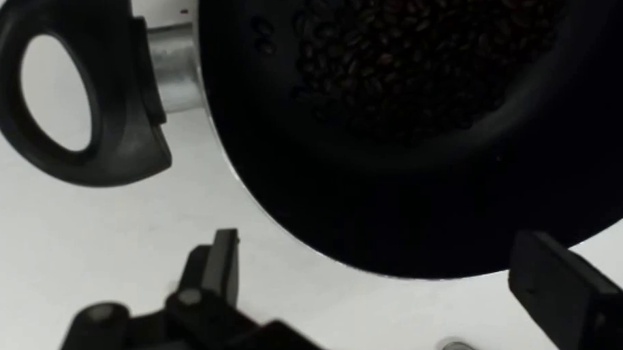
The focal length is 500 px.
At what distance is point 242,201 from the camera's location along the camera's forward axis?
32.9cm

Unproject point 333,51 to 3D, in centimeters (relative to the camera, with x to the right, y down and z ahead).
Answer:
(1.2, -7.0, 28.5)

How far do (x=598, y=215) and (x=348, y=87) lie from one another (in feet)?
0.479

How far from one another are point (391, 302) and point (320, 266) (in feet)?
0.252

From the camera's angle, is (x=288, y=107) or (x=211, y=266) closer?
(x=211, y=266)

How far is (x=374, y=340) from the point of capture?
426 millimetres

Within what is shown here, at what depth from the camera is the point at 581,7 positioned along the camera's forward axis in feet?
0.971

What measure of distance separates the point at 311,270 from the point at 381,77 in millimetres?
155

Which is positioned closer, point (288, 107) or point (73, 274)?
point (288, 107)

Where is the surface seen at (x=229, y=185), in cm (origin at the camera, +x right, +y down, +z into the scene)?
(-5.3, 0.7, 32.0)

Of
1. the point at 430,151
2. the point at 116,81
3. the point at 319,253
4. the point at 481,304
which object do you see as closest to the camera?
the point at 116,81

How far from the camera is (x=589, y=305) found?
0.423 ft

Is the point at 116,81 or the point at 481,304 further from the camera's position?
the point at 481,304

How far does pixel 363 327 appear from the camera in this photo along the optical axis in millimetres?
415

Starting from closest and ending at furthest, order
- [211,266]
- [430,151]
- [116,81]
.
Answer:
[211,266] < [116,81] < [430,151]

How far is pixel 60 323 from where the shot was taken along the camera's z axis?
0.347 metres

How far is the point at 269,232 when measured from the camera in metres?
0.346

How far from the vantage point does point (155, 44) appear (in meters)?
0.182

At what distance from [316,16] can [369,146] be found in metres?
0.088

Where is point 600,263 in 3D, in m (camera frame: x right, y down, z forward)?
(0.241, 0.075, 0.435)

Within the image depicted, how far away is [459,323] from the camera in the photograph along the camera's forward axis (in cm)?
43.7

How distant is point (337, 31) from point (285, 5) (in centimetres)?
3.2

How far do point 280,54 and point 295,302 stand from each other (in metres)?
0.197
